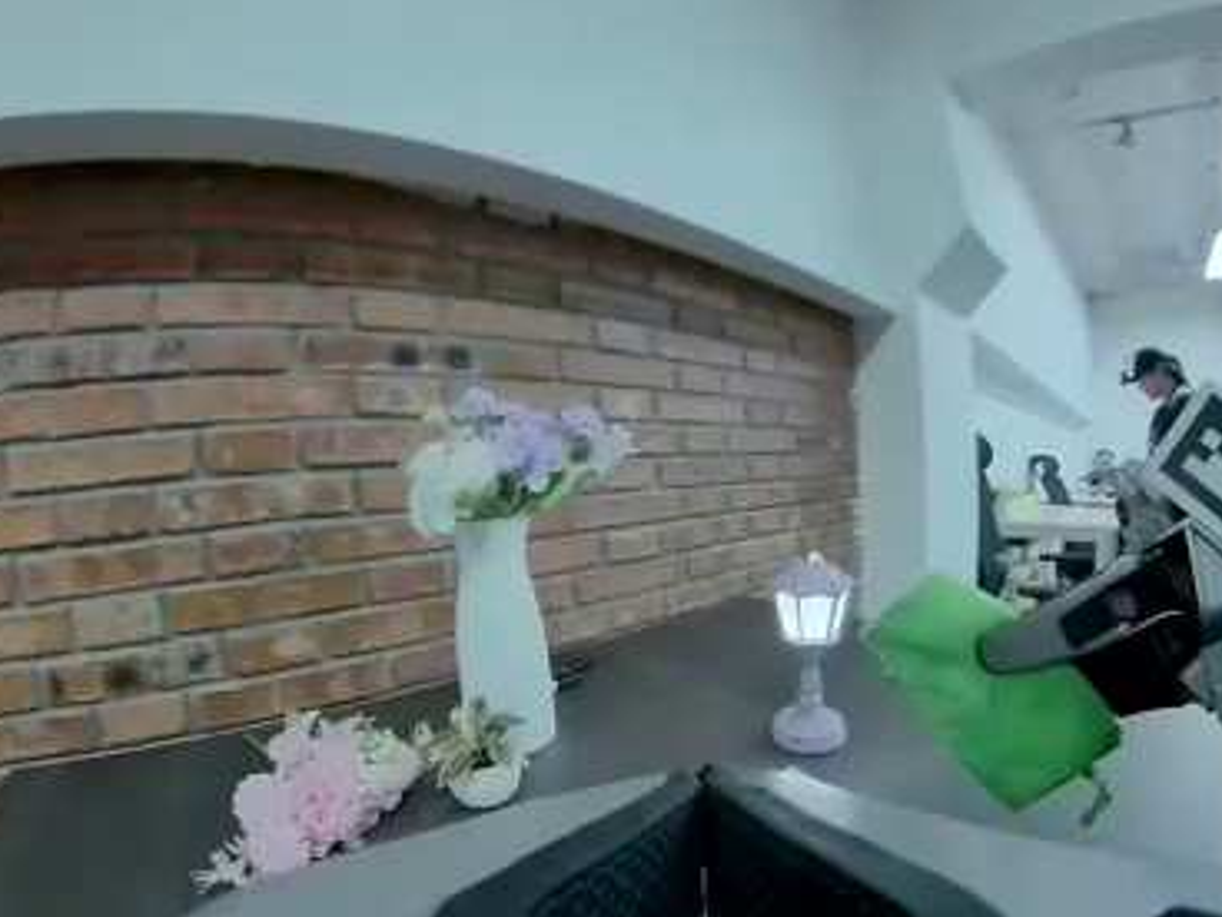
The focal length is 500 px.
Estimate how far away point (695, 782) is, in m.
0.10
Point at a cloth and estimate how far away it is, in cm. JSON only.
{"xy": [1034, 732], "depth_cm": 23.1}
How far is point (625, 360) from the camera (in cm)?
82.0
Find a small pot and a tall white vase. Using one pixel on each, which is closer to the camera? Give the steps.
Small pot: at (479, 789), depth: about 36.4 cm
Tall white vase: at (503, 642), depth: about 45.8 cm
Depths: 36.4 < 45.8
Answer: small pot
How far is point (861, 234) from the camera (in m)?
1.08
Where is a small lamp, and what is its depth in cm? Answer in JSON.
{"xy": [811, 596], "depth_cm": 43.2}
